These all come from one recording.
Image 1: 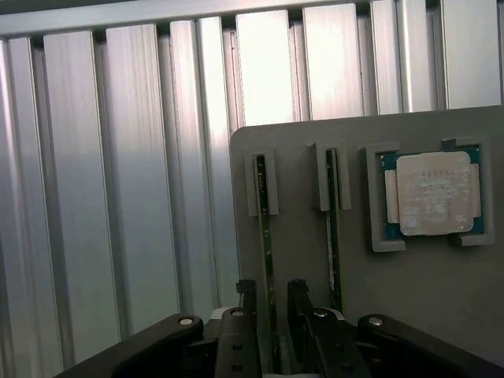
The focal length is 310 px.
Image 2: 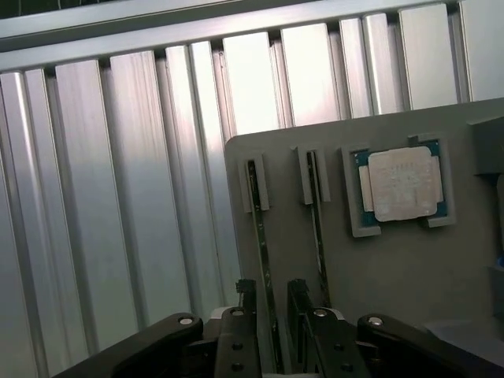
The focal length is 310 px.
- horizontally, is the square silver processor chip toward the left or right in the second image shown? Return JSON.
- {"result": "right"}
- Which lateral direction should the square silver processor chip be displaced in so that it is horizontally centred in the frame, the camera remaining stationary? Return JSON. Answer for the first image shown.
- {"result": "left"}
